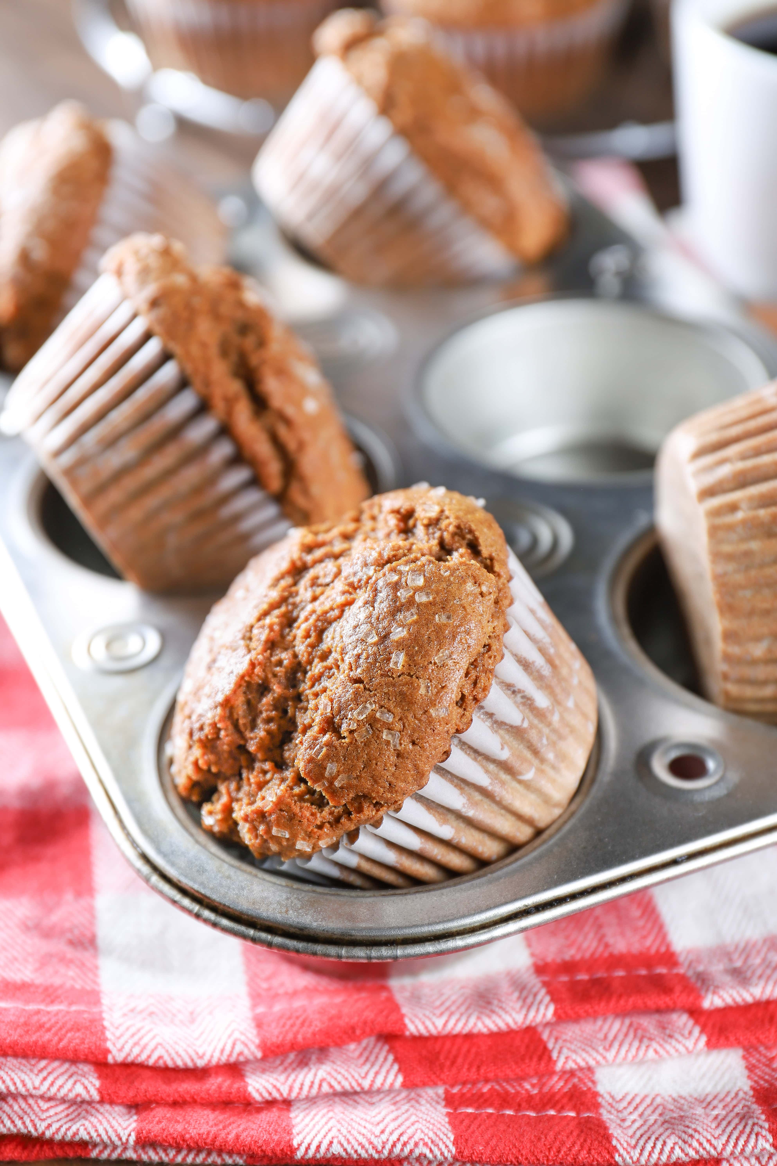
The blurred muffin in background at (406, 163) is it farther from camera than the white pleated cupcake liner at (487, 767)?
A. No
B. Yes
B
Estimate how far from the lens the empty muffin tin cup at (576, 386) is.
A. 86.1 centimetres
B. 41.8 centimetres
B
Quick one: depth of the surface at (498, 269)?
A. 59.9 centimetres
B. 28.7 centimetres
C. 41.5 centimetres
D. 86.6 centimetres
C
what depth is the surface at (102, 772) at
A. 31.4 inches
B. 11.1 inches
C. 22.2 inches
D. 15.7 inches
B
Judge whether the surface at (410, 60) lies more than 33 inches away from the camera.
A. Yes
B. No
B
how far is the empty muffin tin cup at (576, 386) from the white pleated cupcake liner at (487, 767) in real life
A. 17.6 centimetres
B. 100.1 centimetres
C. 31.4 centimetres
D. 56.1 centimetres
A
